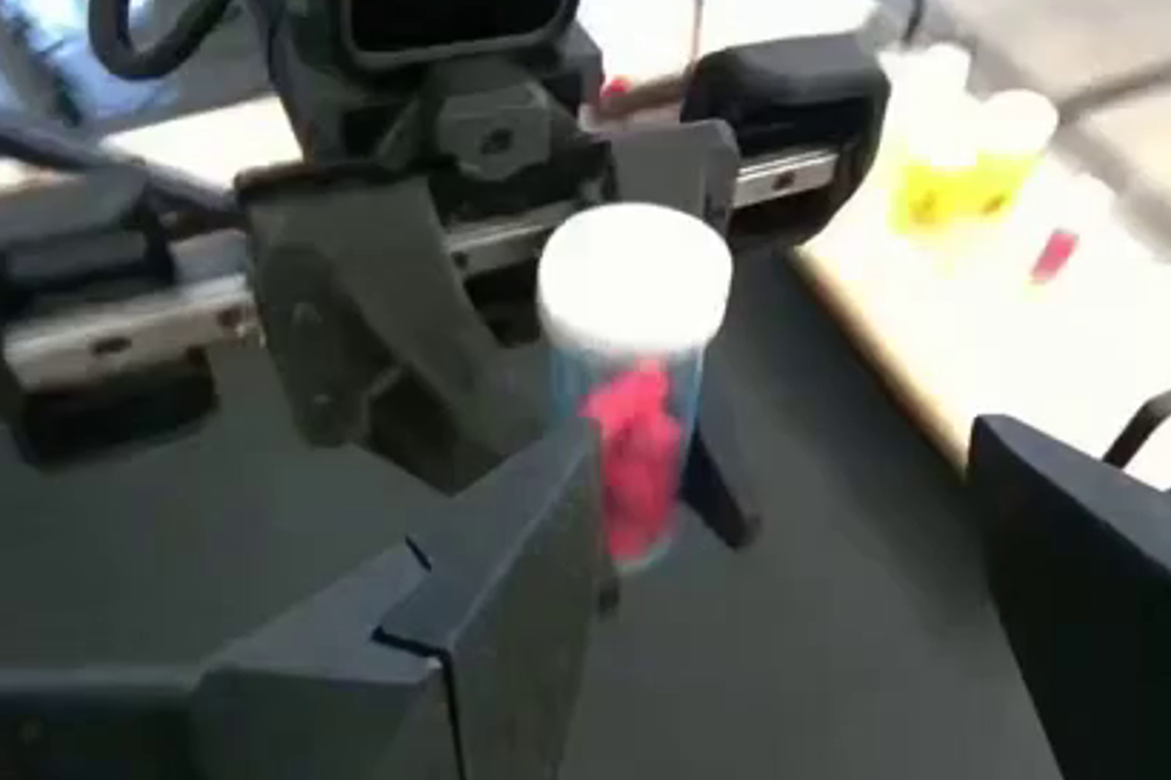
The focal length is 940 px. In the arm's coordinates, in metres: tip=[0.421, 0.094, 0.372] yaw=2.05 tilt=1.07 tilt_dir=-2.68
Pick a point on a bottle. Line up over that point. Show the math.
Bottle: at (632, 372)
Going straight down, the gripper lands: below the picture
Gap right in the picture ≈ -0.022 m
Gap up in the picture ≈ 0.020 m
Picture right, in the arm's axes = (cos(yaw), sin(yaw)) = (cos(2.05), sin(2.05)) = (-0.461, 0.887)
Picture up, in the arm's axes = (-sin(yaw), cos(yaw)) = (-0.887, -0.461)
Move = gap right × picture right + gap up × picture up = -0.022 × (-0.461, 0.887) + 0.020 × (-0.887, -0.461) = (-0.008, -0.029) m
Target = tip + move = (0.421, 0.094) + (-0.008, -0.029) = (0.413, 0.065) m
Distance to move = √((-0.008)² + (-0.029)²) = 0.030 m
Lined up already (within 0.02 m)? 0.030 ≥ 0.02, so no
